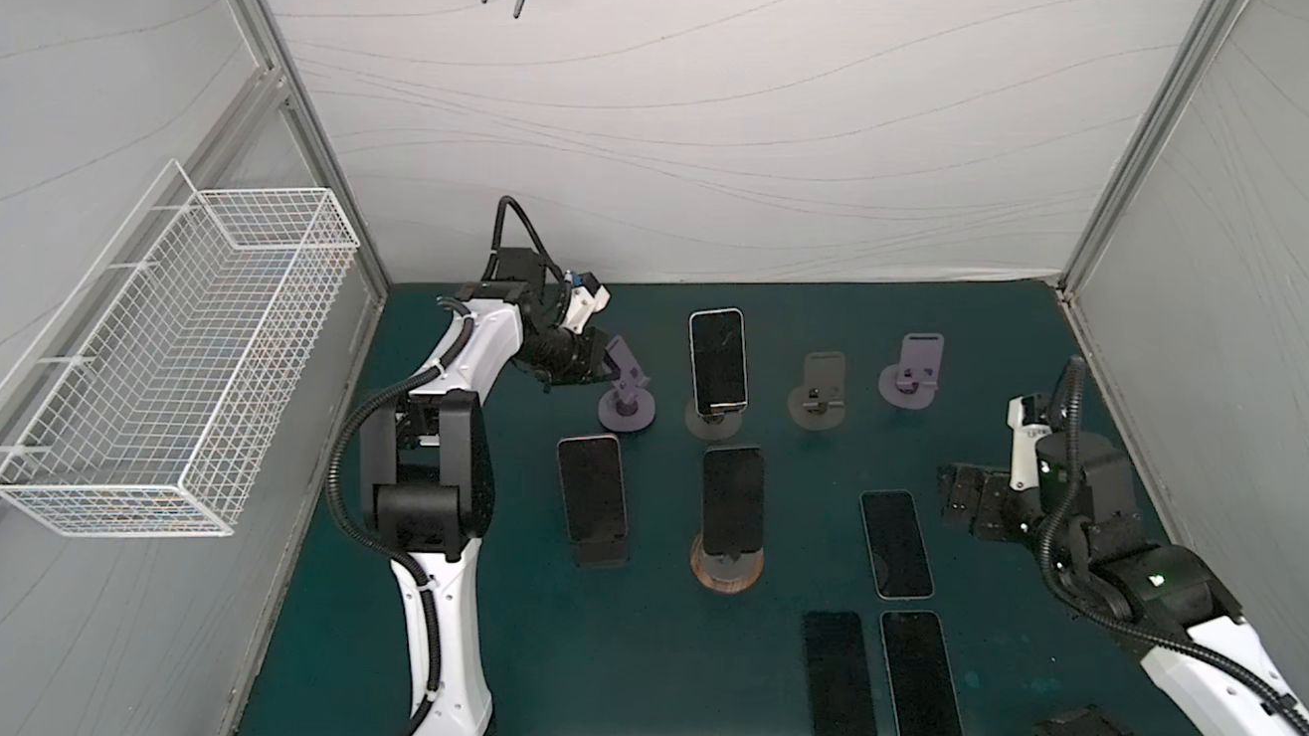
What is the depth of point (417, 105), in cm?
101.1
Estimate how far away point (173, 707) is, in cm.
77.0
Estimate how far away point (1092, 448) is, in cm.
58.7
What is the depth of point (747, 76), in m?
0.98
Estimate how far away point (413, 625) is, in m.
0.62
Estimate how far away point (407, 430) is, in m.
0.62
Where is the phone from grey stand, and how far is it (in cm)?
(917, 657), 84.2 cm
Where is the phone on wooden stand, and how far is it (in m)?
(733, 474), 0.825 m
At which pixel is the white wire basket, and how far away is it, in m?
(153, 399), 0.697 m
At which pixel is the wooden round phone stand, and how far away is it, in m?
(724, 574), 0.911 m
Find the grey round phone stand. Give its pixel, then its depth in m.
(817, 403), 1.041 m
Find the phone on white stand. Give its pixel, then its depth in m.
(715, 336), 0.980 m
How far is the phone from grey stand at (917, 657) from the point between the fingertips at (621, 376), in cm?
51.0
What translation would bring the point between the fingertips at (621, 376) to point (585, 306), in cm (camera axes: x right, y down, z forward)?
-4.2, -9.3, -4.9
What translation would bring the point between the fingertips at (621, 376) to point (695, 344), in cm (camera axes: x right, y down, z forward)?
10.3, -4.4, -2.2
